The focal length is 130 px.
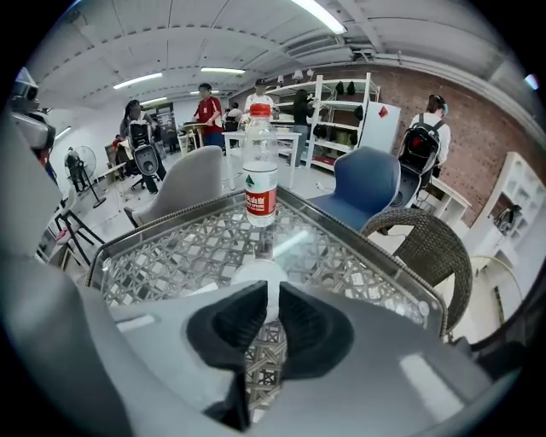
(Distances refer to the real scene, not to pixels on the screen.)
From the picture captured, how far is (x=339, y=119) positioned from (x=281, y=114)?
141.3cm

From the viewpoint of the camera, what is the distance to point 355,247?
0.828ft

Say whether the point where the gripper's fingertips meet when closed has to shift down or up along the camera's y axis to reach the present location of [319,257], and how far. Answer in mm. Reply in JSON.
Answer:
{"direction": "down", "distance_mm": 24}

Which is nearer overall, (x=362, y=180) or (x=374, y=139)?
(x=362, y=180)

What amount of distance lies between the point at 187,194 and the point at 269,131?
37.8 centimetres

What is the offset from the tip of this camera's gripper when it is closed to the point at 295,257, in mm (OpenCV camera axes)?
(50, 22, 134)

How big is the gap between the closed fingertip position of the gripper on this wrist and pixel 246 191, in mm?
169

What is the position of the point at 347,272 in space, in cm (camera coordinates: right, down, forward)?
(13.9, 10.2, 21.1)

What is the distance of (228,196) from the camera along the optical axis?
1.265ft

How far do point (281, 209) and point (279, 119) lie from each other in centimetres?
356.5

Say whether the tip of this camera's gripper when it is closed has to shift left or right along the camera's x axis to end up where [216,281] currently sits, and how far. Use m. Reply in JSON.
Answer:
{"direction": "left", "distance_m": 0.092}

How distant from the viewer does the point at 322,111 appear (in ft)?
7.732

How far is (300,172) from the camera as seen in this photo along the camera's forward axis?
2.560m

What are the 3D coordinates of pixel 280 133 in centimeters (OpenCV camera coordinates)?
(8.0, -99.1, 133.7)

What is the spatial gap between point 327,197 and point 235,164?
2666mm

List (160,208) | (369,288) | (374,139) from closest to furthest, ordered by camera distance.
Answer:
1. (369,288)
2. (160,208)
3. (374,139)

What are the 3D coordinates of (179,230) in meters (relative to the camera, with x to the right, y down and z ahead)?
(-0.235, 0.031, 0.279)

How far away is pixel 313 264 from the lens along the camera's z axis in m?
0.228

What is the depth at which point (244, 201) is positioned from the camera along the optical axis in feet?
1.275

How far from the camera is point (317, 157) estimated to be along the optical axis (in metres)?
2.815

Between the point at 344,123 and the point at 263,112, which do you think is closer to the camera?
the point at 263,112

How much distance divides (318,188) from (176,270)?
2123mm

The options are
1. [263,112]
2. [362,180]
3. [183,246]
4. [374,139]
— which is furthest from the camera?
[374,139]

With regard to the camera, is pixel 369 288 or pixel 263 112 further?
pixel 369 288

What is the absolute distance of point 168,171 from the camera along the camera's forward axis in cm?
31.0

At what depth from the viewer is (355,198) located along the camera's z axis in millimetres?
761

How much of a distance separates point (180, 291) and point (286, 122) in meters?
3.817
